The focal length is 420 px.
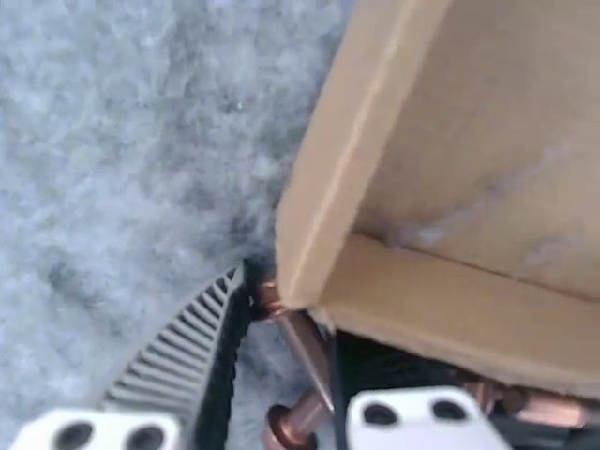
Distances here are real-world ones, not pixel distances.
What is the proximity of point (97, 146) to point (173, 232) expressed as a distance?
0.03 meters

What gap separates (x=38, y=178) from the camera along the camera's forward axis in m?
0.10

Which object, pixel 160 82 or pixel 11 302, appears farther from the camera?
pixel 11 302

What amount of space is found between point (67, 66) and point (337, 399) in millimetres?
91

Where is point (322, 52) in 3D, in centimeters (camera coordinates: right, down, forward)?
(0.5, -3.7, 9.0)

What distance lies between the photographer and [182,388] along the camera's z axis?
0.268 ft

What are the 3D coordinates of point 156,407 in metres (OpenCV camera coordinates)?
(-0.026, 0.033, 0.077)

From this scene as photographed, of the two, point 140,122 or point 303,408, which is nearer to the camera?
point 140,122

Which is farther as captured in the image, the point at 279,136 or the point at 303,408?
the point at 303,408

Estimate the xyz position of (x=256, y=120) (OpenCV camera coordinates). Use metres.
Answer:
(-0.010, -0.025, 0.097)

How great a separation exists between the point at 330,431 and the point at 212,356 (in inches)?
2.72

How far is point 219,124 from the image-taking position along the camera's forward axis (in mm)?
98

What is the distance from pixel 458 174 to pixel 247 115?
0.05 metres

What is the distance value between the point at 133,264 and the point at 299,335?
4.9 centimetres

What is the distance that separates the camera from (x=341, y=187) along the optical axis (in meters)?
0.06

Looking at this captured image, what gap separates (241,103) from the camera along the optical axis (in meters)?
0.10

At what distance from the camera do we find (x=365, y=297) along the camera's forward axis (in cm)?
8.2

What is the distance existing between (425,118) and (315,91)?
2.5 centimetres

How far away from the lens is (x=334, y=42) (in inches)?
3.51

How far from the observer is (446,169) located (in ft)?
0.33

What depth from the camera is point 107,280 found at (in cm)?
11.7
